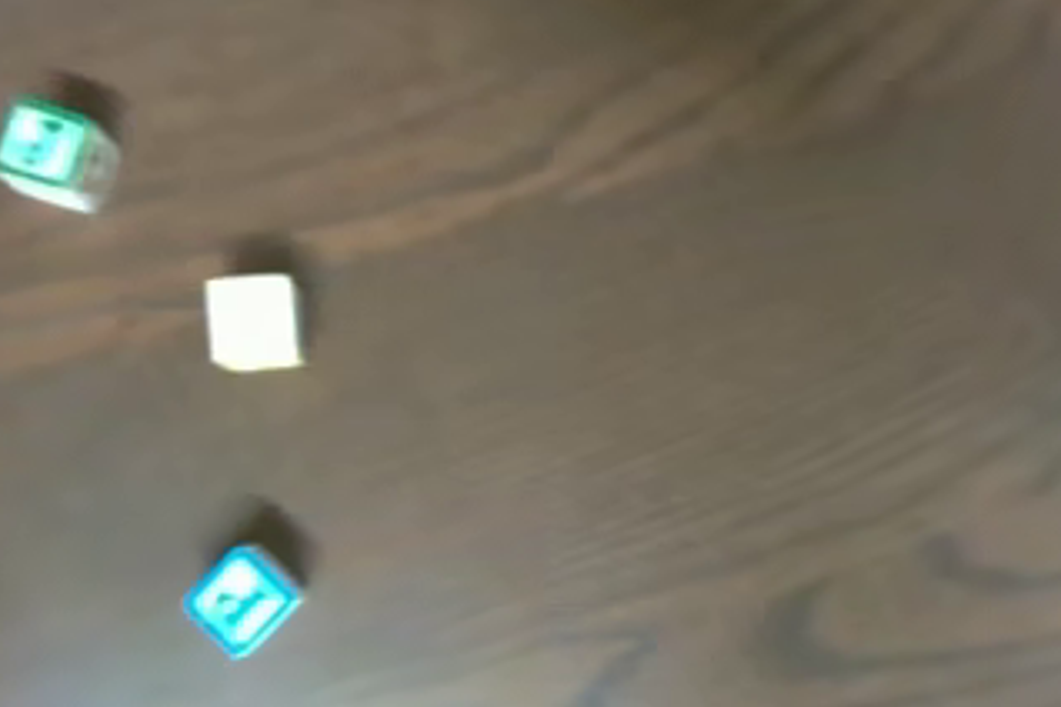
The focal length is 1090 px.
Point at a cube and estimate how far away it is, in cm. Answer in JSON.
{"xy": [58, 155], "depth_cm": 40.0}
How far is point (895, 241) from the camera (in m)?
0.457
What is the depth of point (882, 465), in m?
0.450
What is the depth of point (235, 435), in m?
0.428
